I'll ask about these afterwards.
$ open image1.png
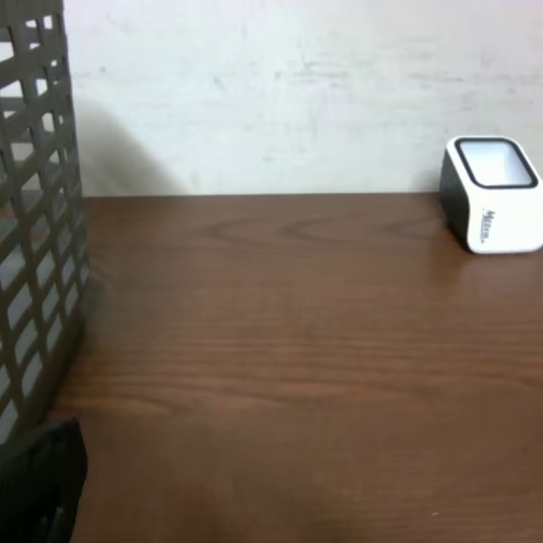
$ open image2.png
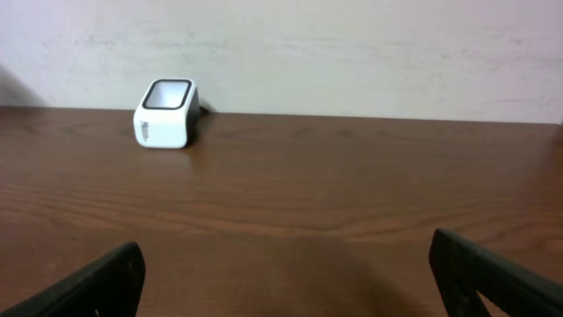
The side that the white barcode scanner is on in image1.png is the right.
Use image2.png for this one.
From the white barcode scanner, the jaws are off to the right as seen in the photo.
